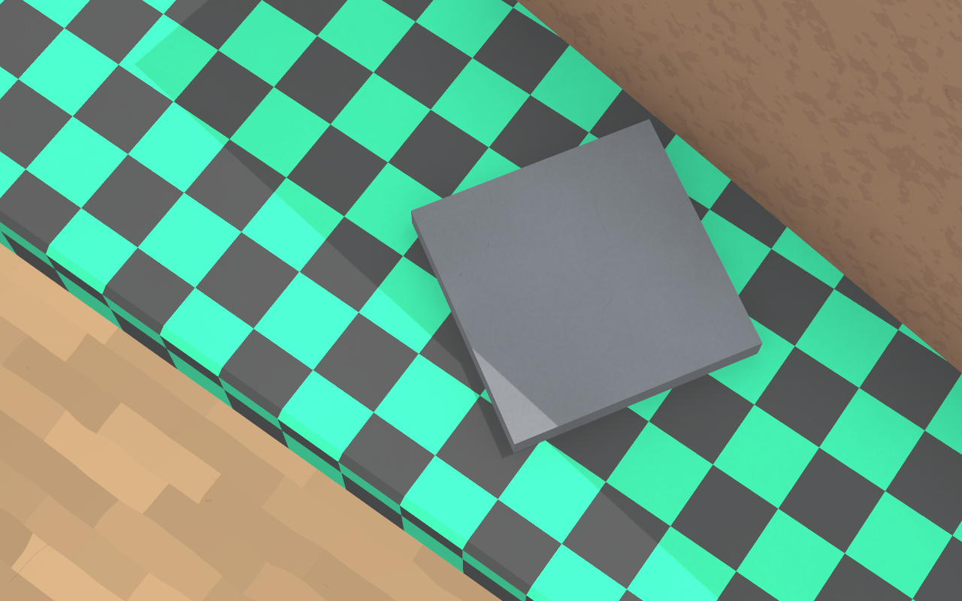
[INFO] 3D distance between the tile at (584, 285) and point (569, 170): 0.029 m
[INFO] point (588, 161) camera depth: 0.416 m
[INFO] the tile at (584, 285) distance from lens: 0.405 m
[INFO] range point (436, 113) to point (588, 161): 0.041 m
